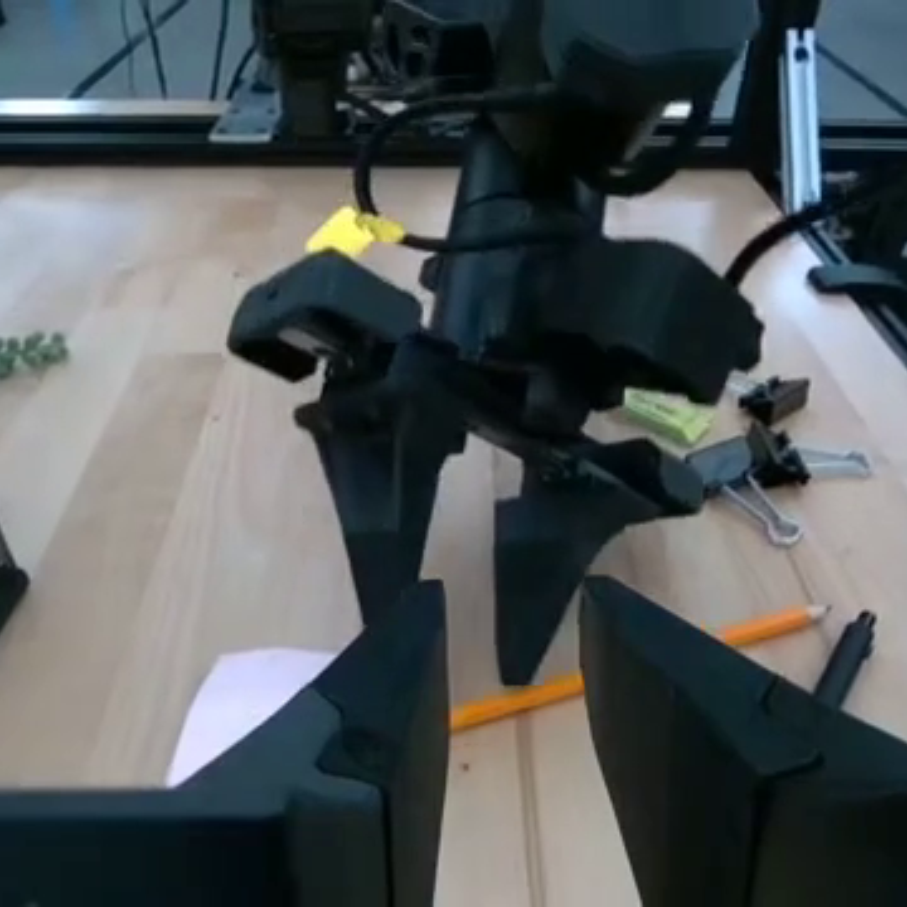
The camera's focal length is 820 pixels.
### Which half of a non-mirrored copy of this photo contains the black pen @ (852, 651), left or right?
right

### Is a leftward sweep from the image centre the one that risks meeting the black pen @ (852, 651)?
no

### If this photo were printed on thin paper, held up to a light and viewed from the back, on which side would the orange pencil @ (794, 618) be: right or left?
left

